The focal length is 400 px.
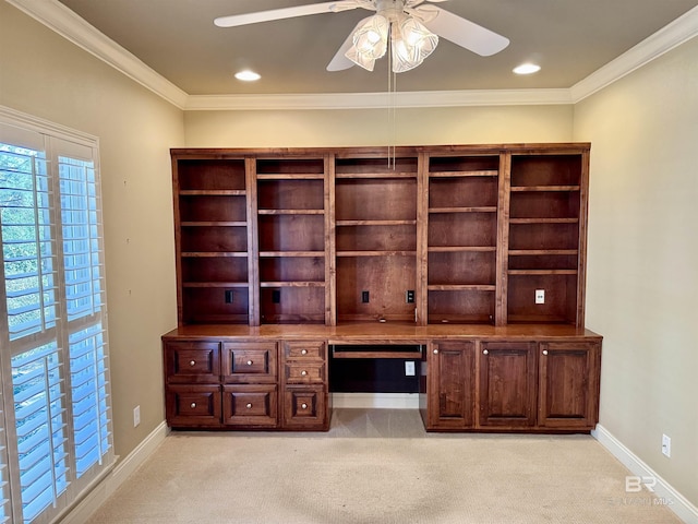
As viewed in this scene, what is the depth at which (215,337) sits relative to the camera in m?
3.13

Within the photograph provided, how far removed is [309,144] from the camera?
3.54 meters

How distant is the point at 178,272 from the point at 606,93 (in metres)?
3.64

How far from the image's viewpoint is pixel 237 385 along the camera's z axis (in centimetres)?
315

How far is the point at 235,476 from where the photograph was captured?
2625 millimetres

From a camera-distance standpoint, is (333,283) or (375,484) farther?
(333,283)

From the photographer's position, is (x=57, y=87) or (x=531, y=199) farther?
(x=531, y=199)

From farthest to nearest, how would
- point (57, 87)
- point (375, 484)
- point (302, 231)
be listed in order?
1. point (302, 231)
2. point (375, 484)
3. point (57, 87)

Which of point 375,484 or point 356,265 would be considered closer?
point 375,484

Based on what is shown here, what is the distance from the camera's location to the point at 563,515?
224cm

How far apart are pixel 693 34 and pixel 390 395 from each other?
10.7ft

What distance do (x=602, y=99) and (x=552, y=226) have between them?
1041mm

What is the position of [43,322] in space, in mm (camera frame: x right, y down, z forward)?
(-1464, 290, 1900)

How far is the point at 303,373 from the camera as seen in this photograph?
124 inches

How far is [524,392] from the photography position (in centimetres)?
309

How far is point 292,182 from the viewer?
362 centimetres

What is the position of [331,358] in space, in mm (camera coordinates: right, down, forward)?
(-148, 792, 3260)

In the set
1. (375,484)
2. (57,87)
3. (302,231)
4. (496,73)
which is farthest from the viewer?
(302,231)

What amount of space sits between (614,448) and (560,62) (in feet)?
9.04

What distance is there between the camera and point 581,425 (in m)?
3.07

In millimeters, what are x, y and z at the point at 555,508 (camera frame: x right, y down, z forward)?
(1200, 1428, 2307)

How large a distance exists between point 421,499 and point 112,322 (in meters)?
2.19

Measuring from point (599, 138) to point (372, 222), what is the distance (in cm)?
186
